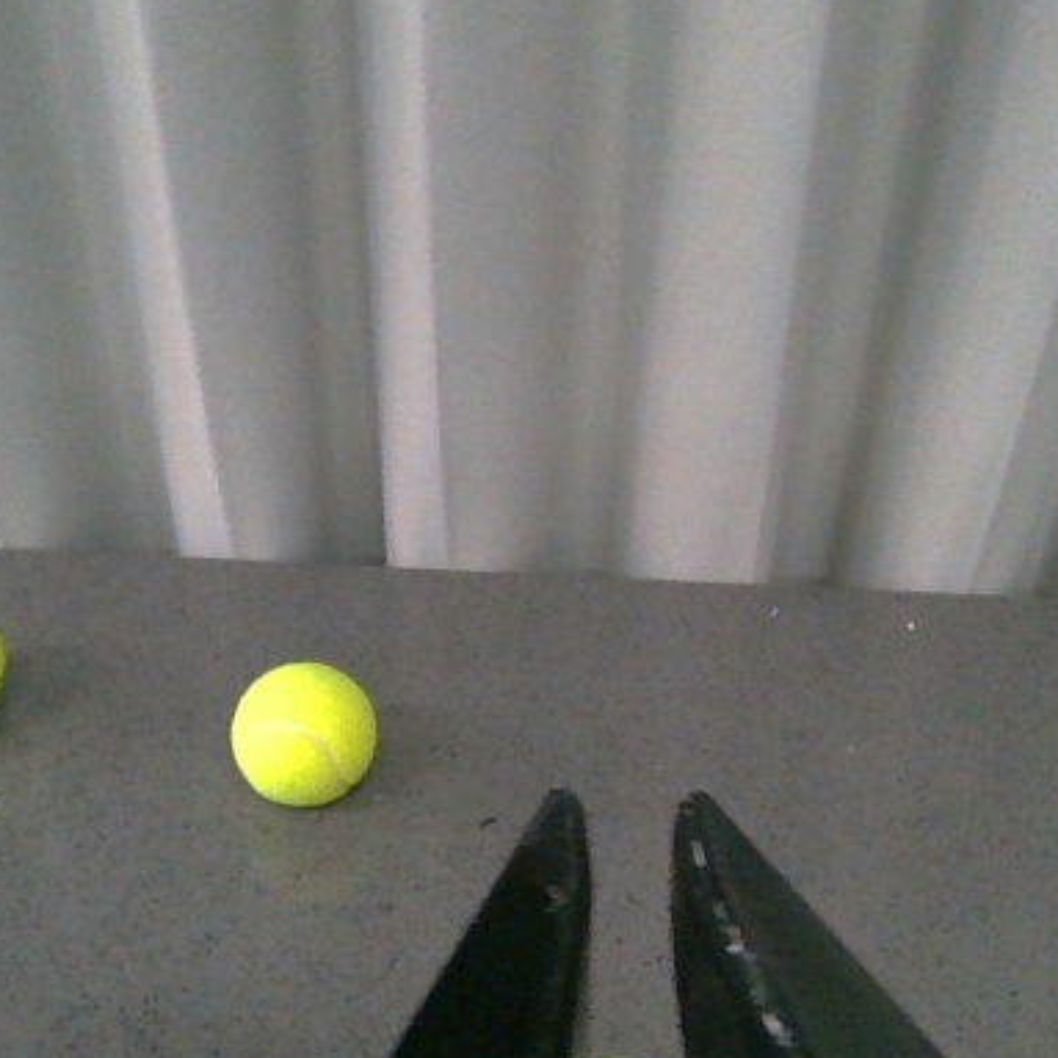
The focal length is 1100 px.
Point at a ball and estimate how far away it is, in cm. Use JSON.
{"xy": [302, 725], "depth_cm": 50.3}
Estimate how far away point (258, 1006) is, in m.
0.43
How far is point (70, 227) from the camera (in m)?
0.66
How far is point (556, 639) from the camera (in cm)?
66.2
